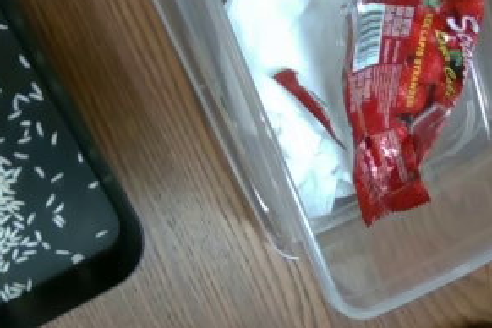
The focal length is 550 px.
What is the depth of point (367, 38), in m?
0.27
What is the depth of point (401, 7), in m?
0.26
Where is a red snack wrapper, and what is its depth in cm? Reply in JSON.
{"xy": [415, 29], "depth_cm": 27.1}
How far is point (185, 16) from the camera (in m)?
0.29
